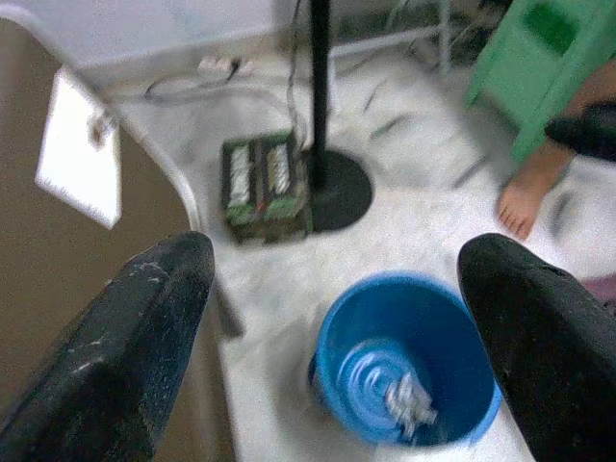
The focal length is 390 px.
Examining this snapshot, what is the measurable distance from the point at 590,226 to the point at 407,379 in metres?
0.614

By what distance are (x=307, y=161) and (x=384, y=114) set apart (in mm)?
331

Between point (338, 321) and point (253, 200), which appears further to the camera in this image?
point (253, 200)

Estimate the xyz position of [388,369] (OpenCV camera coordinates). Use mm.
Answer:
(157, 272, 789)

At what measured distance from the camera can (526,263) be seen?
0.267 feet

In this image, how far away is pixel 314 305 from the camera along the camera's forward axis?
86.4 cm

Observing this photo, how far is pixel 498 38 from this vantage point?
1028 mm

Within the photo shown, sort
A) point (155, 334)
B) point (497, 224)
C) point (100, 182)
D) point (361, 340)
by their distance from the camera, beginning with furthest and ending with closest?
point (497, 224) > point (361, 340) > point (100, 182) > point (155, 334)

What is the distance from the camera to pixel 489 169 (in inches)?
41.34

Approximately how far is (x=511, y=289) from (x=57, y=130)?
232 mm

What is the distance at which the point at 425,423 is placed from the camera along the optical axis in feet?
2.314

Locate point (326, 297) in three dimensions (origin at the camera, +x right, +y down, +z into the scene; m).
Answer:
(0.037, 0.143, 0.872)

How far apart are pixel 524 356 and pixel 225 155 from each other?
88.7 cm

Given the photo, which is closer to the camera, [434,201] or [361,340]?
[361,340]

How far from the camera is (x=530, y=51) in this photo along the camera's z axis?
949 millimetres

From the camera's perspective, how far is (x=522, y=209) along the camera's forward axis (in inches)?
36.77

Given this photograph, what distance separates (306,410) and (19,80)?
2.350 ft

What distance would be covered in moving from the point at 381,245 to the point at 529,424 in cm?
87.0

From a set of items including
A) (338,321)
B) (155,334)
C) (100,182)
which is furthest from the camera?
(338,321)

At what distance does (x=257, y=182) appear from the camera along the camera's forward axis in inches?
33.77

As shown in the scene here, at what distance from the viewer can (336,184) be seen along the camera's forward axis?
1005 mm

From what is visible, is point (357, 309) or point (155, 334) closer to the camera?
point (155, 334)

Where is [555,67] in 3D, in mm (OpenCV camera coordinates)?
(569, -385, 900)
